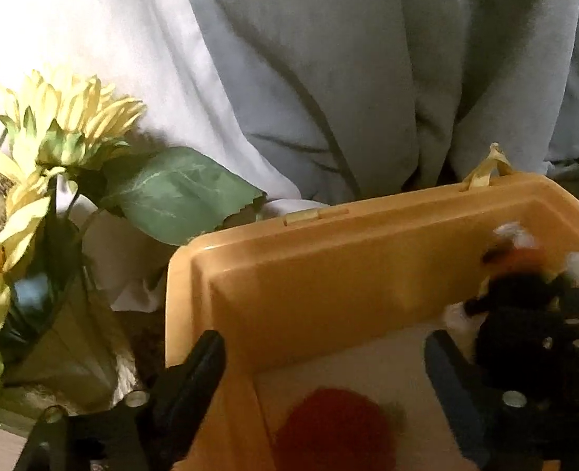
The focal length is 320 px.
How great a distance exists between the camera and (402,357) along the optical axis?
0.246 m

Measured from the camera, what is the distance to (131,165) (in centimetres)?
18.4

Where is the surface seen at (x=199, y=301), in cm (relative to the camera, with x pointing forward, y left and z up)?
(15.6, 4.6, -3.2)

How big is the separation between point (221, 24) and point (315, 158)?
0.165 m

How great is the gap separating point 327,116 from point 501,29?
17.2cm

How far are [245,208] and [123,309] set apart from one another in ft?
0.697

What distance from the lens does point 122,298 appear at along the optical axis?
1.024ft

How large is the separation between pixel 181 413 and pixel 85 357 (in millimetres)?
110

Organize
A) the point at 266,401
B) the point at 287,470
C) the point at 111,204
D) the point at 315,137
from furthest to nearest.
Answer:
1. the point at 315,137
2. the point at 266,401
3. the point at 287,470
4. the point at 111,204

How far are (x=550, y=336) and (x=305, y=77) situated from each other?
223 millimetres

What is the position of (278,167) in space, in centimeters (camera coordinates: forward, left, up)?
(33.8, 1.2, 7.1)

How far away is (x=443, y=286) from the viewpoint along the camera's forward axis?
9.36 inches

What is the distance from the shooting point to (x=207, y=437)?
3.89 inches

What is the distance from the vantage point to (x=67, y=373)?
5.01 inches

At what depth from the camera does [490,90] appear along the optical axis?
0.211 metres

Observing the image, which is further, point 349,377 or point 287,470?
point 349,377

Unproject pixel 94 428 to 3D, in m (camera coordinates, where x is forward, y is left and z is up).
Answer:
(0.062, 0.053, -0.048)

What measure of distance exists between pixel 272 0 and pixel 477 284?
28.0 cm

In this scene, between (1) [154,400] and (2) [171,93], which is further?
(2) [171,93]

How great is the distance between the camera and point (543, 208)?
0.663 ft

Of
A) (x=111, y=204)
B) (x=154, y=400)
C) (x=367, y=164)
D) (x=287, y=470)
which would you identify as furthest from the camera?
(x=367, y=164)

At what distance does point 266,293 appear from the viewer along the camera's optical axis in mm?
199

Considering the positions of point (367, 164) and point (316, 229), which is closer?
point (316, 229)
